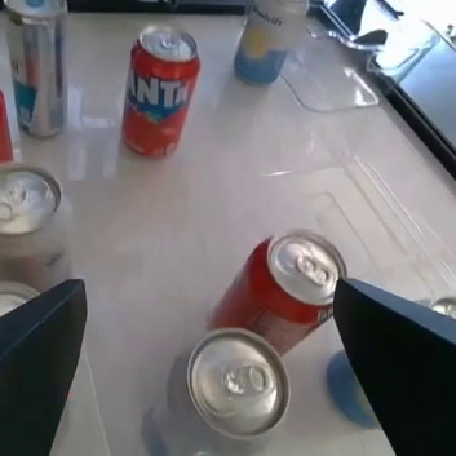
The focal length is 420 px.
Would the silver-topped can located at (17, 209) get closer to the centre if the camera's view shifted left?
A: no B: yes
-> B: yes
Which word wrongly describes where the silver-topped can located at (17, 209) is relative to the red can located at (163, 72), right or left?
A: right B: left
-> A: right
To bring the camera into contact with one of the red can located at (163, 72) or the silver-topped can located at (17, 209), which needs more travel?
A: the silver-topped can B: the red can
-> B: the red can
If they were exactly equal in size, which would fill less of the frame: the silver-topped can located at (17, 209) or the red can located at (163, 72)?
A: the silver-topped can B: the red can
-> B: the red can
